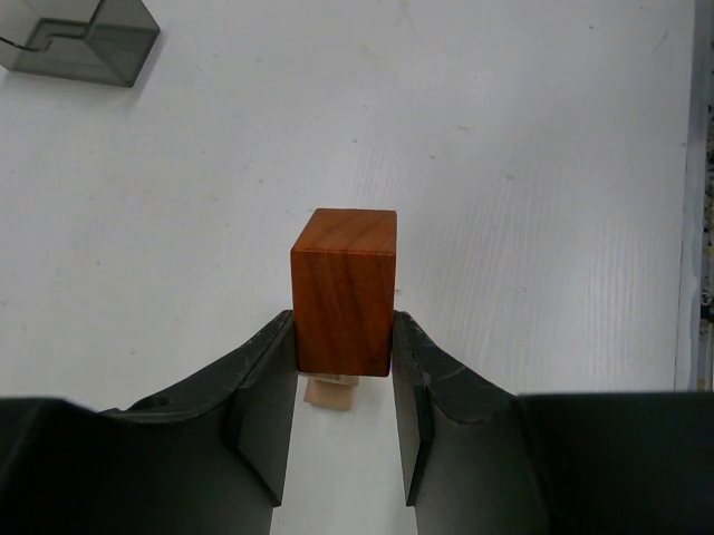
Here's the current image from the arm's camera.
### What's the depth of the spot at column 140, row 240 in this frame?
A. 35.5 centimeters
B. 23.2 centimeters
A

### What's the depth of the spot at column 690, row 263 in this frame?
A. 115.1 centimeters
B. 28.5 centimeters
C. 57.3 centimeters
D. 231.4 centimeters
B

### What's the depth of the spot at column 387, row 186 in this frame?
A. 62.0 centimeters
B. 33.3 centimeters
B

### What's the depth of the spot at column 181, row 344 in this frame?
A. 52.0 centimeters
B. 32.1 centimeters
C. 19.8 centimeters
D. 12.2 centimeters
B

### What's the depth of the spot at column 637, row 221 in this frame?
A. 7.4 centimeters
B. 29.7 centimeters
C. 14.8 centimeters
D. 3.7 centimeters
B

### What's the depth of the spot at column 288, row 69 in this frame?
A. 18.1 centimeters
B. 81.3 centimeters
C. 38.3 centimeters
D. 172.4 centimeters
C

